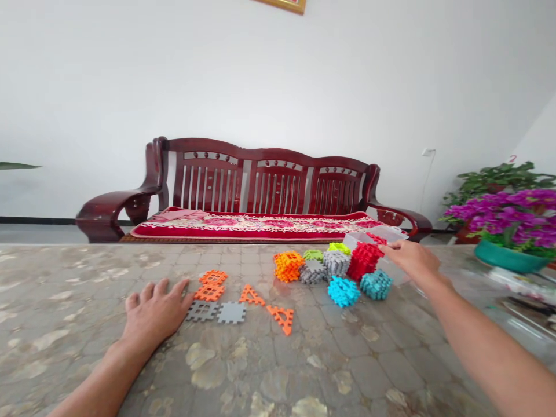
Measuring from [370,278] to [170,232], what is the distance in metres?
0.865

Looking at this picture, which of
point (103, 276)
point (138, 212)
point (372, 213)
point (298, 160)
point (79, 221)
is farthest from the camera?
point (372, 213)

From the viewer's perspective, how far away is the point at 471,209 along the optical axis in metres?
0.674

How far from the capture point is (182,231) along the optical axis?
0.902 metres

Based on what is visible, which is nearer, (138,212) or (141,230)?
(141,230)

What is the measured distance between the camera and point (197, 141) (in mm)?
1220

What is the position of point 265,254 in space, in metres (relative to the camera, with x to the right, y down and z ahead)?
(-0.039, 0.195, 0.595)

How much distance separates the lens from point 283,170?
4.584 feet

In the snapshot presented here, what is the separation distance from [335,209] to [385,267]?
98.7cm

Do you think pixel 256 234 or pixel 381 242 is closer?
pixel 381 242

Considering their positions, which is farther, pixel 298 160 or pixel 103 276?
pixel 298 160

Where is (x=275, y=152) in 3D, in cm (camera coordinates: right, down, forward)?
(-1.7, -54.9, 134.3)

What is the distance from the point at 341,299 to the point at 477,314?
0.720ft

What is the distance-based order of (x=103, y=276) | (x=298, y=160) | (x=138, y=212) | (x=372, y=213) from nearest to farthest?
(x=103, y=276) → (x=138, y=212) → (x=298, y=160) → (x=372, y=213)

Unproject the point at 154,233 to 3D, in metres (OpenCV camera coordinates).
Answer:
(-0.581, 0.154, 0.877)

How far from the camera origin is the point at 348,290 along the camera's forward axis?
412 millimetres

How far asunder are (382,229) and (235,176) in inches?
40.88

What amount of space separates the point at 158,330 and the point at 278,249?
1.294 feet

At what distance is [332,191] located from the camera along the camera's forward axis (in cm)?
153.0

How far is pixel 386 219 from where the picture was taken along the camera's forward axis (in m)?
1.408

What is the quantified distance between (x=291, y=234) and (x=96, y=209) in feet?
2.838

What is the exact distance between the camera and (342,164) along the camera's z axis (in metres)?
1.479

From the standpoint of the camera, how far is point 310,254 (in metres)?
0.574
